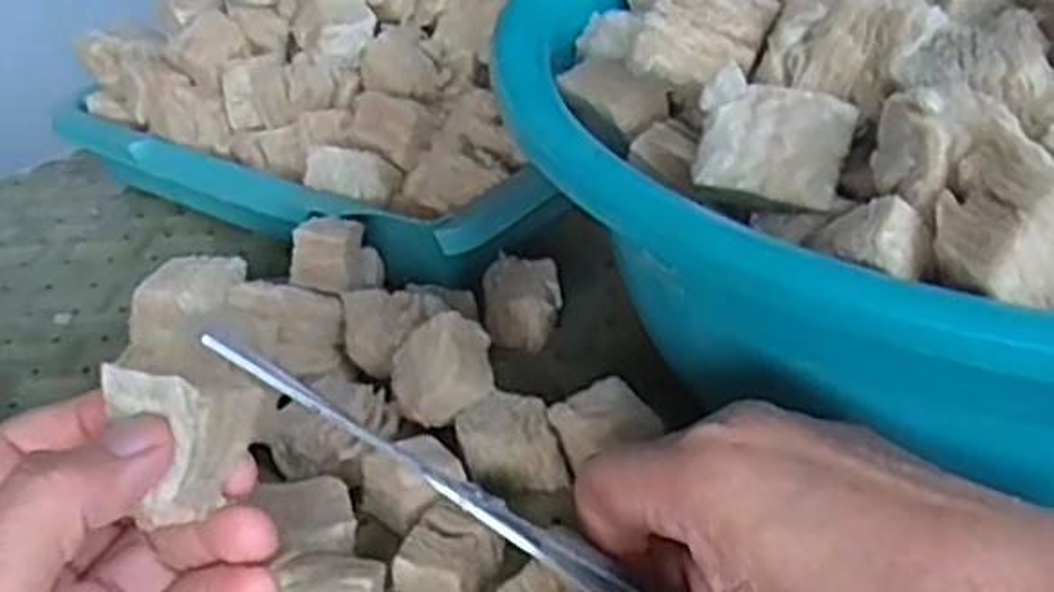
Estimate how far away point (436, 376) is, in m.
0.335
